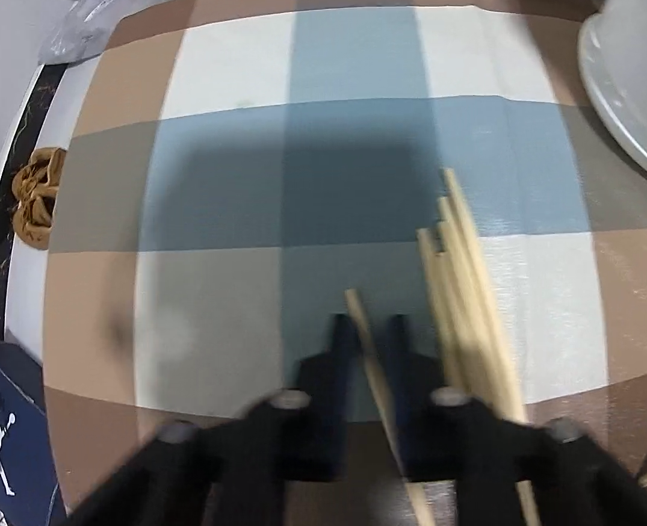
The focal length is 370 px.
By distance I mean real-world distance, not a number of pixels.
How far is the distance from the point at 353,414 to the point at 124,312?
9.4 centimetres

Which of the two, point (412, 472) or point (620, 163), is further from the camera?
point (620, 163)

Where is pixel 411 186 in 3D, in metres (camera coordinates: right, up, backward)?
(0.032, 0.028, -0.129)

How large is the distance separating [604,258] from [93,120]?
0.787 ft

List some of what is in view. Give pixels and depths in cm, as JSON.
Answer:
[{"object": "checked counter", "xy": [223, 165], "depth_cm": 14.0}]

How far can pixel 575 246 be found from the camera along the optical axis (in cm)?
11.6

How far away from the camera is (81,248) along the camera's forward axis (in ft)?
0.453

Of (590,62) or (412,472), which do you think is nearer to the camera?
(412,472)

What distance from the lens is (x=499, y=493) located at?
47mm

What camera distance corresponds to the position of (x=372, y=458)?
111mm

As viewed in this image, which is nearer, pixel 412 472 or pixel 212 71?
pixel 412 472

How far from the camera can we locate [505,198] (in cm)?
12.3

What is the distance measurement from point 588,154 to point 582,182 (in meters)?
0.015

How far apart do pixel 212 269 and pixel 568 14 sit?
215 millimetres

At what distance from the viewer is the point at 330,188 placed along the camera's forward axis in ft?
0.436

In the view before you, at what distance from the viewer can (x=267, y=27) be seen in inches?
6.03

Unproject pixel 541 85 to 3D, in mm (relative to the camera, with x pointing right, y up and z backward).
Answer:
(96, 79, -131)

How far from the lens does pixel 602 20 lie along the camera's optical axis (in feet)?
0.317
